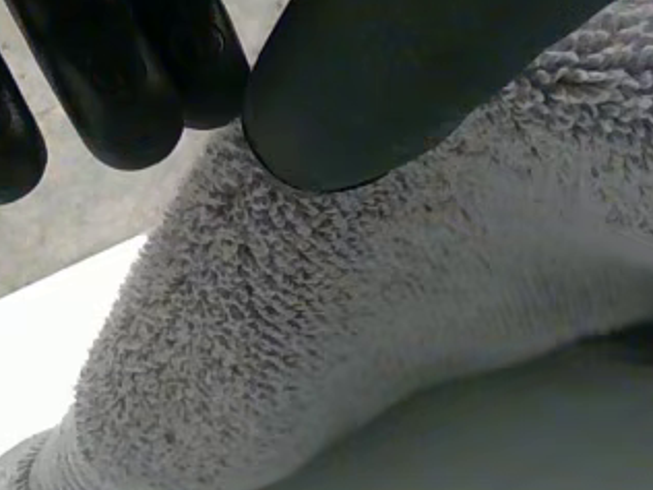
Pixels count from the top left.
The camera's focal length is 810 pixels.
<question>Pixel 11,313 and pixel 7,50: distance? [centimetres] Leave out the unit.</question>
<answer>23.5</answer>
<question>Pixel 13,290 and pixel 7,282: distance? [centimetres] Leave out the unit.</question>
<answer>1.0</answer>
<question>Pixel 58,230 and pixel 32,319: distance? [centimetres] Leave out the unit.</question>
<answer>11.8</answer>
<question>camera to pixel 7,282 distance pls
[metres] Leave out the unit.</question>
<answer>0.735</answer>
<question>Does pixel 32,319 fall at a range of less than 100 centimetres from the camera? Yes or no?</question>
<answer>Yes</answer>
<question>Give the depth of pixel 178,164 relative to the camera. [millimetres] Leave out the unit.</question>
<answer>776</answer>
